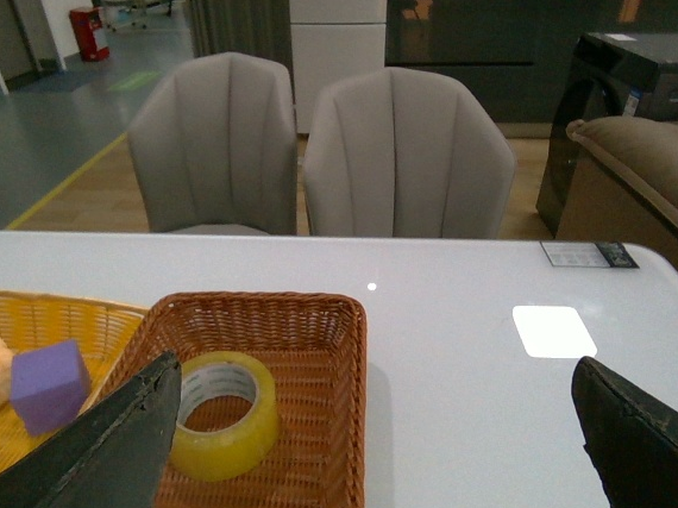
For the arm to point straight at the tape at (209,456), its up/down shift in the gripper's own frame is 0.271 m down.
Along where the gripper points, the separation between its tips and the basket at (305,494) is 0.180 m.
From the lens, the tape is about 0.398 m away.
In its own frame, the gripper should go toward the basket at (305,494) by 0.038 m to the left and 0.313 m down.
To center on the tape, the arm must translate left.
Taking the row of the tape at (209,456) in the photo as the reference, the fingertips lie above it.
